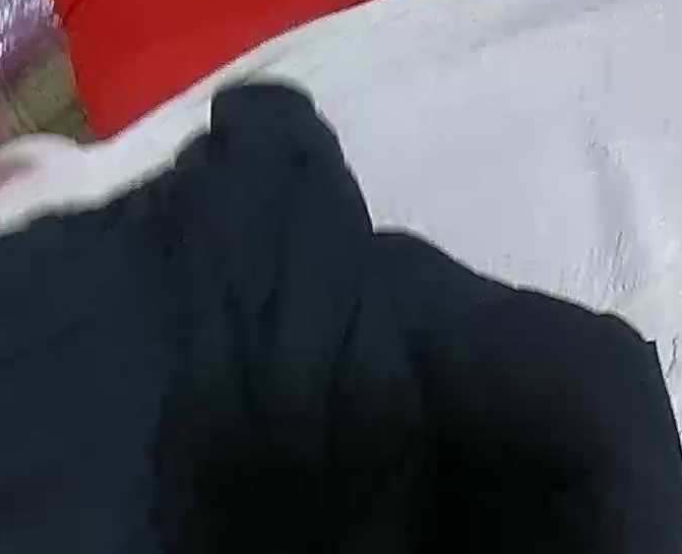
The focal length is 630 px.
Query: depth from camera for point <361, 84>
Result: 37.9 centimeters.
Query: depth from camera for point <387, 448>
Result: 13.7 centimeters.
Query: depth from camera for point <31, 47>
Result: 78.6 centimeters.
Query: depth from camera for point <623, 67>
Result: 27.7 centimeters.
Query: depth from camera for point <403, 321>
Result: 15.7 centimeters.
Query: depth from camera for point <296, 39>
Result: 50.4 centimeters.
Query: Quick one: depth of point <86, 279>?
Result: 21.3 centimeters.
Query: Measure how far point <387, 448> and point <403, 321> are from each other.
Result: 3.4 centimeters.
